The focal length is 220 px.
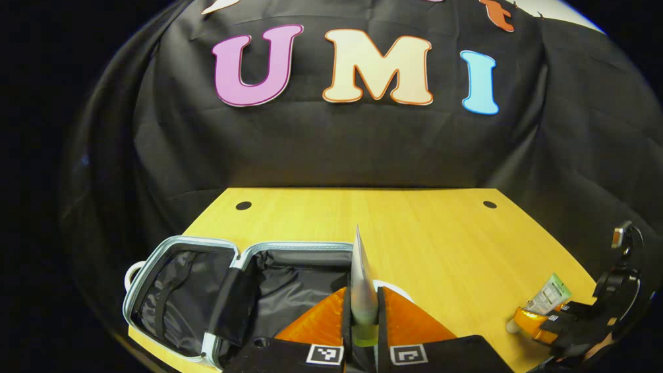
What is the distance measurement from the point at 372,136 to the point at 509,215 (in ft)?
1.810

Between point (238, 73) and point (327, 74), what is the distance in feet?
0.946

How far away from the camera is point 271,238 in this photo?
1.649 ft

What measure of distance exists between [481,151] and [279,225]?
756mm

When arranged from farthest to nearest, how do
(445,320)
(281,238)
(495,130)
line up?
1. (495,130)
2. (281,238)
3. (445,320)

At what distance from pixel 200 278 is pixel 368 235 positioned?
15.72 inches

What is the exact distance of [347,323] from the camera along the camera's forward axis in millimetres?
83

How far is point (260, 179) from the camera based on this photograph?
739mm

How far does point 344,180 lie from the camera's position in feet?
2.385

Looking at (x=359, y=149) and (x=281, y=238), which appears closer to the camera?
(x=281, y=238)

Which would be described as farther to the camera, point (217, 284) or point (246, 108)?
point (246, 108)

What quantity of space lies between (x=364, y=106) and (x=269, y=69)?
320mm

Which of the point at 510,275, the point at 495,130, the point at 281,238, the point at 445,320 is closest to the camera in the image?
the point at 445,320

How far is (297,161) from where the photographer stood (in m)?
0.694

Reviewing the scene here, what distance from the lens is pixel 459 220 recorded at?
51.4 cm

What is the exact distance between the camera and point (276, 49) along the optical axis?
485 mm

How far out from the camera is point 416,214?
1.842 feet

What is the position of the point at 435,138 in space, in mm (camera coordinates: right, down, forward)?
(340, -188, 628)

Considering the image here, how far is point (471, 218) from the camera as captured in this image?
51.5cm

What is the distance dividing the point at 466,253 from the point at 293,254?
1.256 feet

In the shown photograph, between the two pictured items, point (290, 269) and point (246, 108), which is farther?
point (246, 108)

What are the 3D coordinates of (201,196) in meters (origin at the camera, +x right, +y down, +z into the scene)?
(-0.546, 0.034, 0.762)

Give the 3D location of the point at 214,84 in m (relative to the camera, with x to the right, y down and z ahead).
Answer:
(-0.408, -0.385, 0.548)
